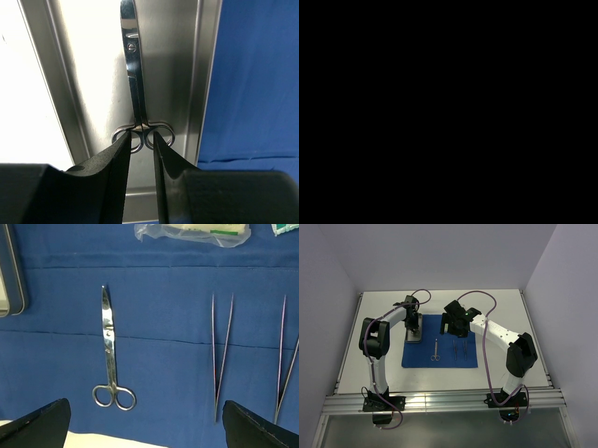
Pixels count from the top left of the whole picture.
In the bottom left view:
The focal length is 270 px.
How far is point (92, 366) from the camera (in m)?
0.30
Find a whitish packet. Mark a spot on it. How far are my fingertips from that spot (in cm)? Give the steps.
Where the fingertips would meet: pixel (144, 407), depth ~ 14.9 cm
Whitish packet: pixel (193, 224), depth ~ 19.8 cm
Forward = object depth - fingertip depth = 19.8 - 14.9 = 4.9 cm
Right of the fingertips ~ 3.5 cm
Down from the fingertips ~ -12.9 cm
Total distance = sqrt(forward**2 + right**2 + down**2) = sqrt(4.9**2 + 3.5**2 + (-12.9)**2) = 14.2 cm
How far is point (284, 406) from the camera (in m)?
0.25
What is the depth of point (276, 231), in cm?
19.5
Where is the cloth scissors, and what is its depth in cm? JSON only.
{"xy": [110, 347], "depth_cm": 28.1}
